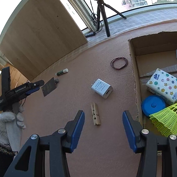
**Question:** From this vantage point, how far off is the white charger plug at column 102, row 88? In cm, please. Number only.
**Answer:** 24.5

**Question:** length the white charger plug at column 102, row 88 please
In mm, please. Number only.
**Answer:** 53

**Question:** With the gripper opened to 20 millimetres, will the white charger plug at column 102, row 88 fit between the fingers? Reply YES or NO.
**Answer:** NO

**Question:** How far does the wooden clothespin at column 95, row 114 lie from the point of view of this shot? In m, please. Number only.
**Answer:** 0.232

